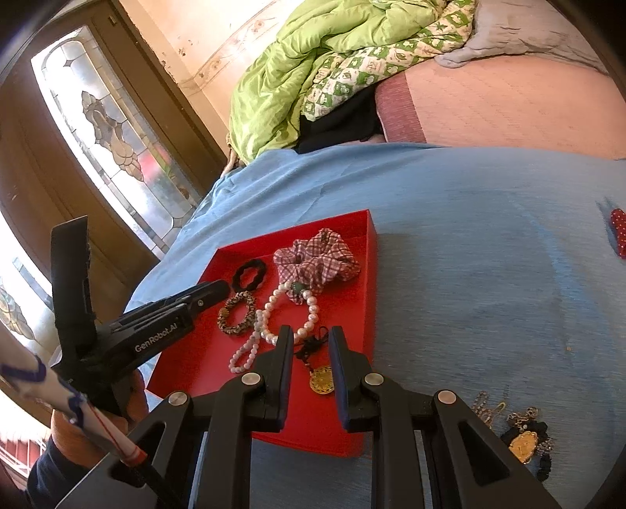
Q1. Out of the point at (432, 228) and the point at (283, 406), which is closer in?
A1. Closer: the point at (283, 406)

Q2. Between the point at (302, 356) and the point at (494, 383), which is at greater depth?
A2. That would be the point at (302, 356).

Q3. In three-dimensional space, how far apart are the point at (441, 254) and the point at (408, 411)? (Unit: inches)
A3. Looks like 7.4 in.

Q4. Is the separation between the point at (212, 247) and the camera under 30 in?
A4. yes

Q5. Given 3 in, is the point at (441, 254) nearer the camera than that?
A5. no

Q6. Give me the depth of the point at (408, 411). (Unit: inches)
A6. Somewhere near 2.4 in.

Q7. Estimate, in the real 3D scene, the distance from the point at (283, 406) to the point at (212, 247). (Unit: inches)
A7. Close to 16.3 in.

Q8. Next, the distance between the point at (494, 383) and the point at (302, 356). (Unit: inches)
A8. They're about 6.1 in apart.

